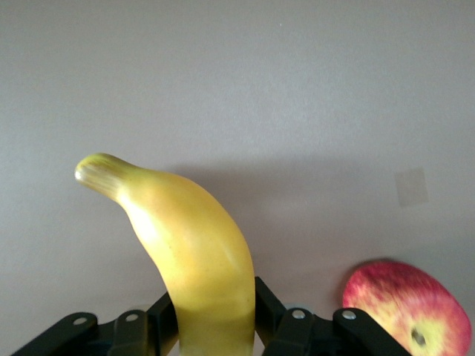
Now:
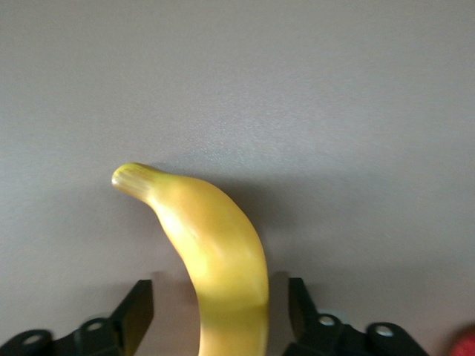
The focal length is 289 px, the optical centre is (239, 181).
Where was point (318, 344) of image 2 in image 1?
on the gripper
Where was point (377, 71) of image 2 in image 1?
[294, 86]
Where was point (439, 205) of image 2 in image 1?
[338, 180]
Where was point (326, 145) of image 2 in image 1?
[259, 139]
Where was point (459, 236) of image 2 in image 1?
[353, 201]
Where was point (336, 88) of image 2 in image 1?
[265, 99]
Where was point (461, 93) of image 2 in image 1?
[353, 101]
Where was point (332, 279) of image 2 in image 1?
[265, 232]
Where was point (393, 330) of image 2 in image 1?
on the gripper
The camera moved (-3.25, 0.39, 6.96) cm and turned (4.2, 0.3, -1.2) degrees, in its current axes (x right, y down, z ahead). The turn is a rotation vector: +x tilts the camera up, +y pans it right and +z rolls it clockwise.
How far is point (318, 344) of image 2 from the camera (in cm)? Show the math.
Same point in image 1: it moves with the camera, so can't triangulate
Estimated depth: about 9.1 cm
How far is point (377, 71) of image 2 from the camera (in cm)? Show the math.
Same point in image 1: (294, 86)
Lens distortion: small
With the camera's turn undone = (294, 86) rotated by (-4.2, -0.3, 1.2) degrees = (293, 110)
Parallax in x = 293 - 377 = -84 px
Pixels from centre = 293 - 239 = 54 px
Depth = (focal length * move right - pixels from centre * move ahead) / parallax = (289 * (-3.25) - 54 * 6.96) / (-84) = (-939.25 - 375.84) / (-84) = -1315.09 / (-84) = 15.7 cm
